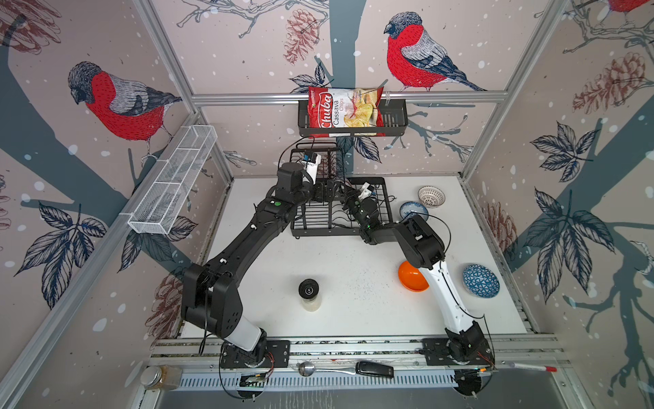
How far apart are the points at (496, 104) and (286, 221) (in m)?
0.967
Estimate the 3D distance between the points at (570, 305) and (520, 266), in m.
0.211
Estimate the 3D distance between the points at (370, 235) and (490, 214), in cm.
61.1
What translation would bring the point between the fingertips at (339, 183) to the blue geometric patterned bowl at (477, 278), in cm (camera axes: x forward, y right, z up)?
-13.3, 49.2, -34.7
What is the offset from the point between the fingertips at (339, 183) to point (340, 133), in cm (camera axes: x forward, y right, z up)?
-9.3, 0.5, 18.4
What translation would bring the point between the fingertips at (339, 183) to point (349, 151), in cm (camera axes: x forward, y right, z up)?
17.7, 5.6, 16.6
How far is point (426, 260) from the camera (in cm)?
64.7
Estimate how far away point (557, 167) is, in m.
0.752
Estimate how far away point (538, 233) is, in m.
0.833
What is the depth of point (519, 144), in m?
0.891
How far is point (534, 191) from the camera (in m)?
0.840
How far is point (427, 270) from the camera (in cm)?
65.3
